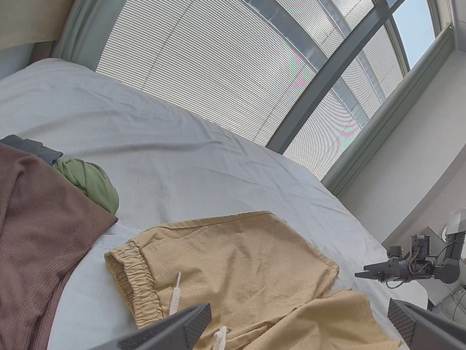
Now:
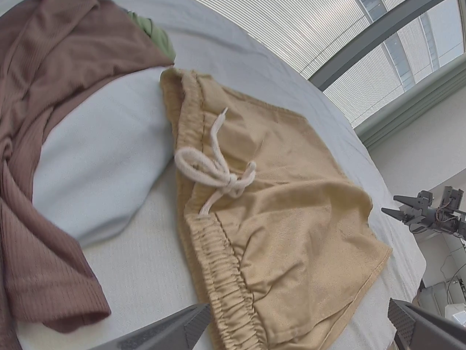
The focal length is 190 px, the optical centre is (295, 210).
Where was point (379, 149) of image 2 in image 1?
[350, 190]
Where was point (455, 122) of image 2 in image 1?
[414, 144]
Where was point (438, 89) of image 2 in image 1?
[390, 119]
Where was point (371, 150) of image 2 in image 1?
[343, 195]
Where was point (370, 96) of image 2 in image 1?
[330, 144]
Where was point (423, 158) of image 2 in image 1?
[394, 187]
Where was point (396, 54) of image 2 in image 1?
[345, 96]
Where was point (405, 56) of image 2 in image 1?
[353, 96]
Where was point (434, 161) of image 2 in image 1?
[406, 186]
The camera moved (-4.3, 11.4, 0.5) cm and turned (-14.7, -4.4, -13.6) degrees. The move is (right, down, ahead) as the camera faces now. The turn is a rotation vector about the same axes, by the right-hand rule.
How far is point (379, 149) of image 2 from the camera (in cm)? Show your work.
Match in image 1: (350, 190)
Lens distortion: too large to triangulate
Depth ≈ 211.2 cm
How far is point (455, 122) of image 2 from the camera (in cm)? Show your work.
Match in image 1: (414, 144)
Lens distortion: too large to triangulate
Depth ≈ 157.9 cm
